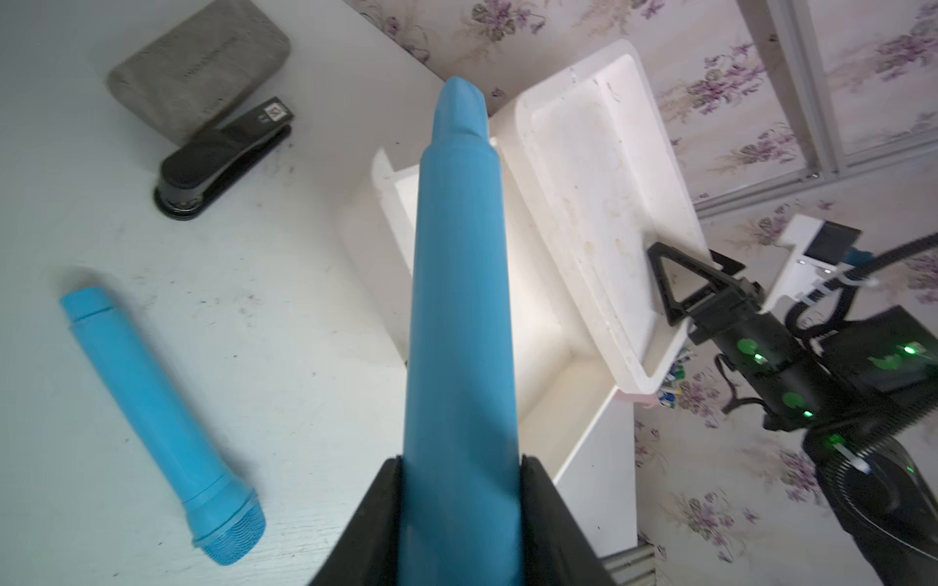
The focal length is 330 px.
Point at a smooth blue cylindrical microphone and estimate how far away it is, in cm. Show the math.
Location: (220, 501)
Edge pixels: (92, 287), (245, 554)
Span in the image = √((245 - 92)² + (554 - 287)²) = 308 px
Actual span ≈ 22.8 cm
Depth = focal length · actual span / span in the image = 330 · 22.8 / 308 = 24.4 cm
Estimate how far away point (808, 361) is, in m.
0.301
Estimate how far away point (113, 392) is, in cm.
24.7
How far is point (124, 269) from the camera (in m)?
0.278
